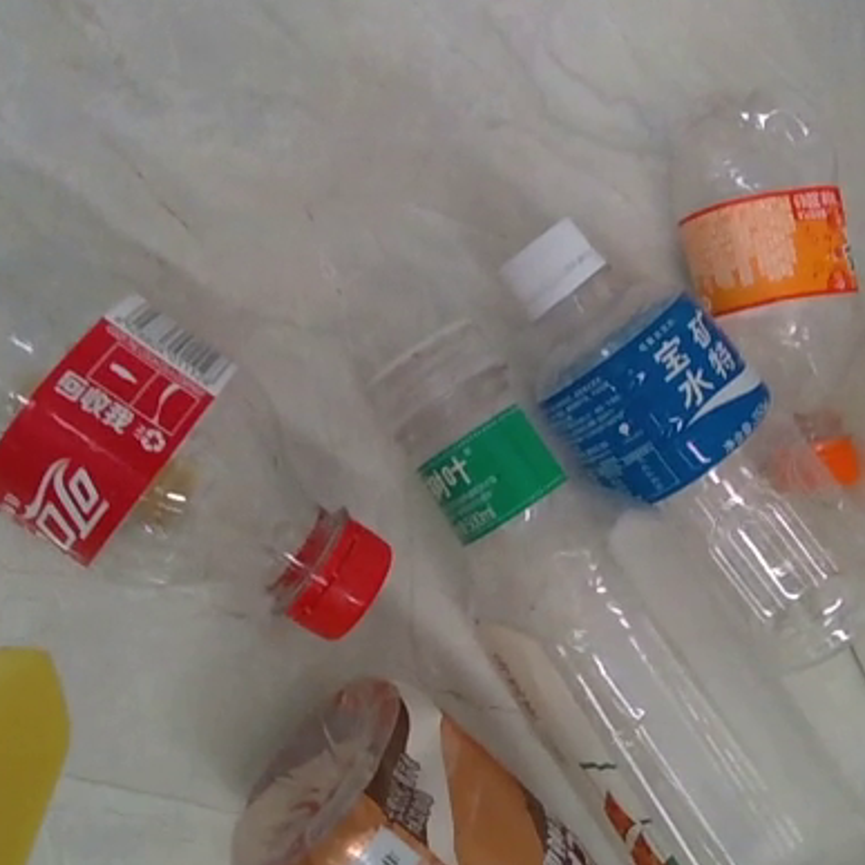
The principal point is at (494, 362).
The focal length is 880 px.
Report the vector from the camera to the orange-label bottle as three numbers in centimetres, with axes x right, y down, z forward. (10.2, -4.2, 32.2)
